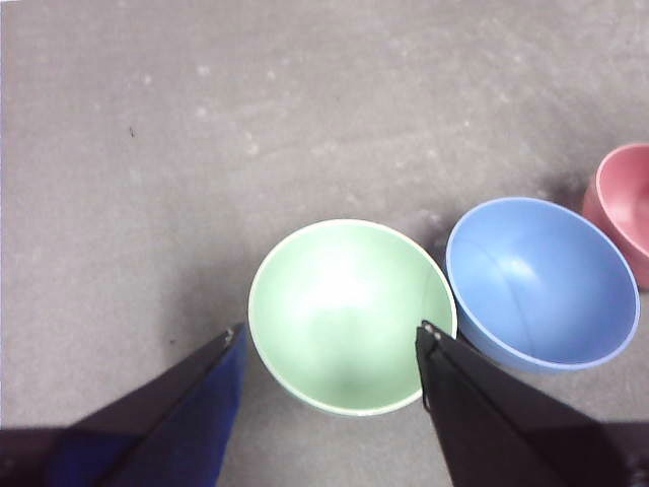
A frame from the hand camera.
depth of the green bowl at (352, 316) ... 15.8 in
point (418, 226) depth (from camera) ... 18.5 in
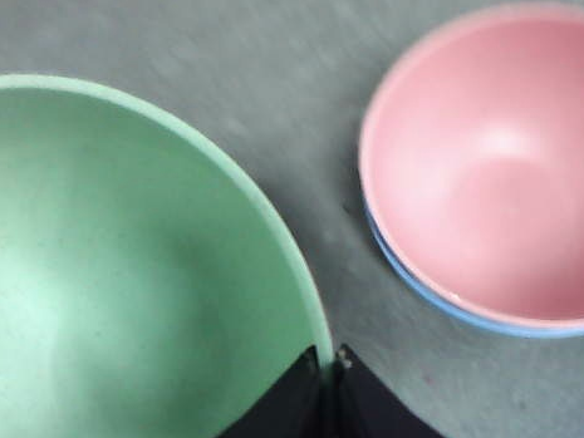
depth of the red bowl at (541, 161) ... 12.6 in
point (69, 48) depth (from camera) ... 17.3 in
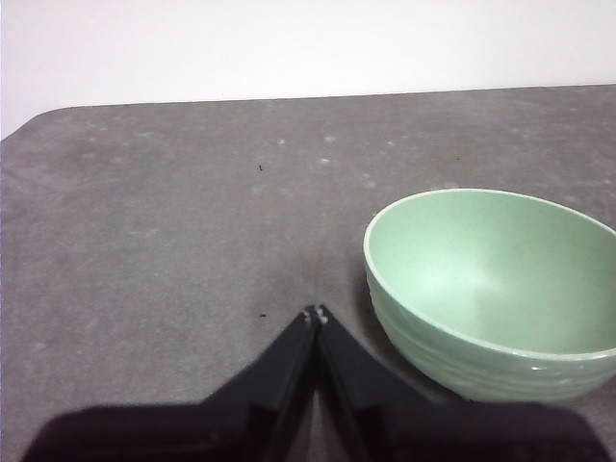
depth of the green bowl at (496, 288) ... 12.0 in
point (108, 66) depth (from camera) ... 27.7 in
